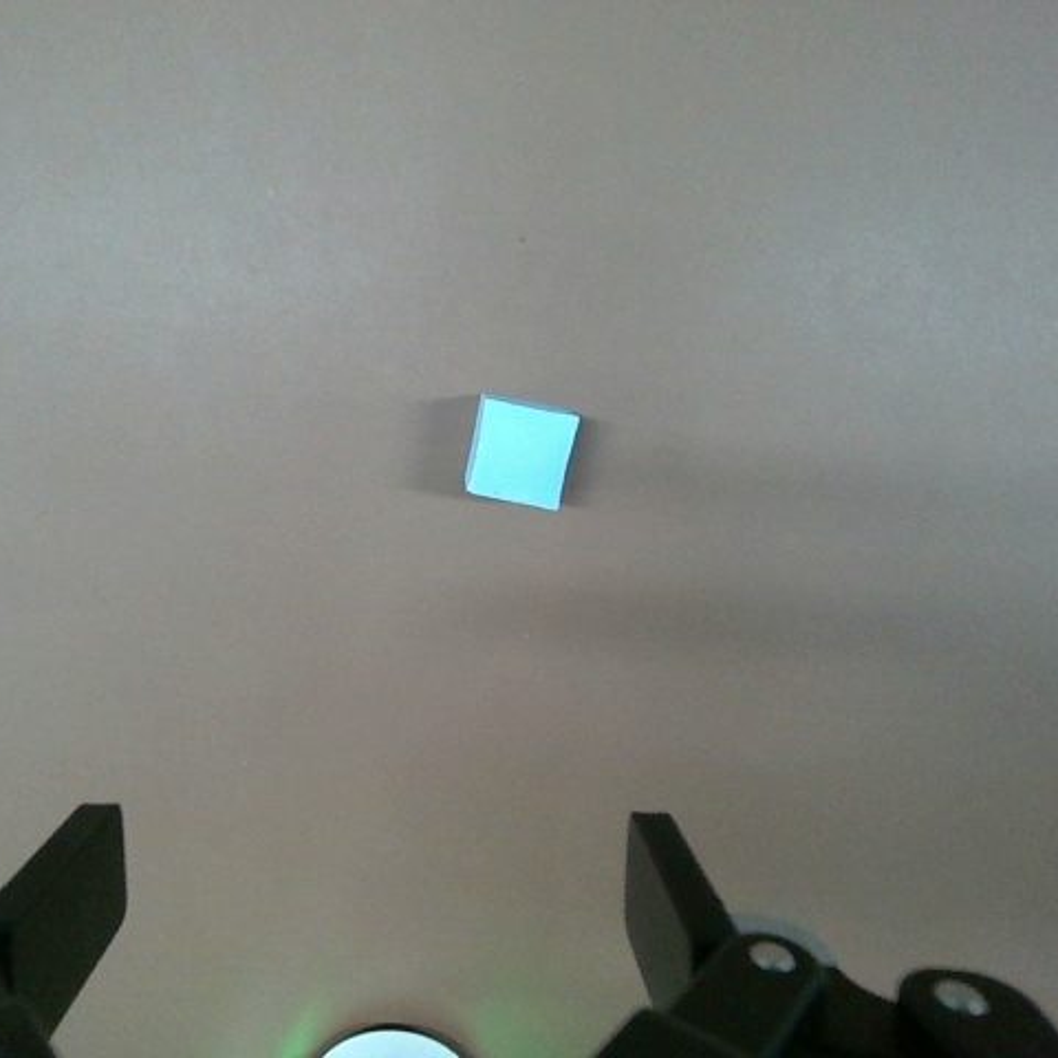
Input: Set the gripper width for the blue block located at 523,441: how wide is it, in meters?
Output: Approximately 0.060 meters.
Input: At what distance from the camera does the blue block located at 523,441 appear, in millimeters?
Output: Roughly 527 millimeters.
